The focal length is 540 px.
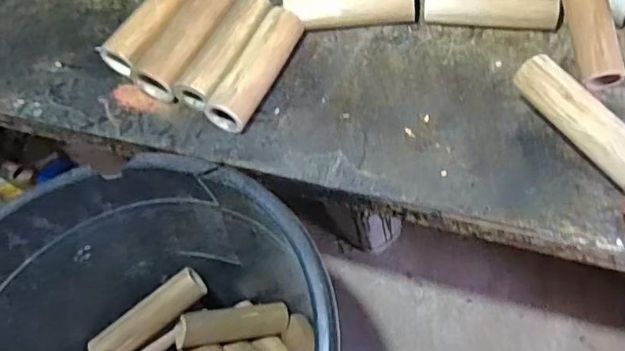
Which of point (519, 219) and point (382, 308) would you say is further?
point (382, 308)

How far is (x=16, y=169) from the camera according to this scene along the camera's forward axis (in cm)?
122.6

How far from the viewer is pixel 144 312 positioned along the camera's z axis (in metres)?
0.872

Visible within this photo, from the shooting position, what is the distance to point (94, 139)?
2.501 feet

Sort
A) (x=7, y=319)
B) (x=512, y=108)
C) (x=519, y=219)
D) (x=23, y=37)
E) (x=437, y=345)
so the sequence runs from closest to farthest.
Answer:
(x=519, y=219) → (x=512, y=108) → (x=7, y=319) → (x=23, y=37) → (x=437, y=345)

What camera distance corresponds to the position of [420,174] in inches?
24.35

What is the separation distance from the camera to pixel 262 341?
3.197ft

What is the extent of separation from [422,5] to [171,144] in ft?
1.243

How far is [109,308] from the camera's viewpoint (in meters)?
0.888

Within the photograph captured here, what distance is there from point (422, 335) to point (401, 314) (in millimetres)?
57

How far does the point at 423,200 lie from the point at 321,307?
0.162 m

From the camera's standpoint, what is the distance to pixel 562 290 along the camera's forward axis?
3.337ft

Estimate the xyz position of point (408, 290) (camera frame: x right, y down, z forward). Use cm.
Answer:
(19.6, 23.1, 108.7)

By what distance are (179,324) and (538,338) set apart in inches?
25.10

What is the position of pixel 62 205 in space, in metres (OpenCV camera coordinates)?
(-0.306, 0.035, 0.723)

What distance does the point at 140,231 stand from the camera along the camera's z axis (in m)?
0.835

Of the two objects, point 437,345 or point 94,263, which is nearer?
point 94,263

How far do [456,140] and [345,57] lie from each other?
0.203m

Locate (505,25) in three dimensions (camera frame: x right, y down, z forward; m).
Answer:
(0.268, -0.208, 0.713)

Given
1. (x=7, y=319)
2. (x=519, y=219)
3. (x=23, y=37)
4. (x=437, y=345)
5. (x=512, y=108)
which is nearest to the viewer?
(x=519, y=219)

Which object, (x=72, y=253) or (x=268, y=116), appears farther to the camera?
(x=72, y=253)

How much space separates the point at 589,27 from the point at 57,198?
0.684 m

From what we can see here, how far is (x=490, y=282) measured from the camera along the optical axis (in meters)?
1.048
